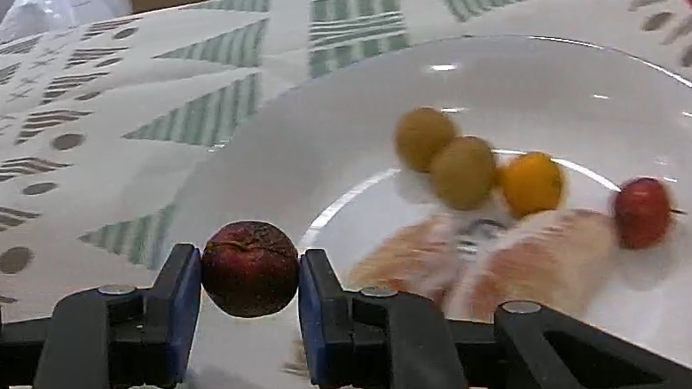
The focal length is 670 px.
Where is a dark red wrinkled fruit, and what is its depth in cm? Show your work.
Position in the image: (249, 268)
Endpoints: (250, 221), (250, 318)
Size in pixels = 318 - 221 = 97 px
True size ≈ 1.9 cm
Distance = focal length × true size / size in pixels = 670 × 1.9 / 97 = 13.1 cm
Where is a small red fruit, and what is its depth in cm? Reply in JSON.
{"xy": [642, 212], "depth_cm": 18.9}
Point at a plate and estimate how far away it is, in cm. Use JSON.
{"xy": [298, 139], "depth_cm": 26.9}
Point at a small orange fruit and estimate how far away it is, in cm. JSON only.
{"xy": [533, 183], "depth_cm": 21.7}
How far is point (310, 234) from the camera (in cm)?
24.9
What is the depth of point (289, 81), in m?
0.359
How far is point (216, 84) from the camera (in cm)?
37.3
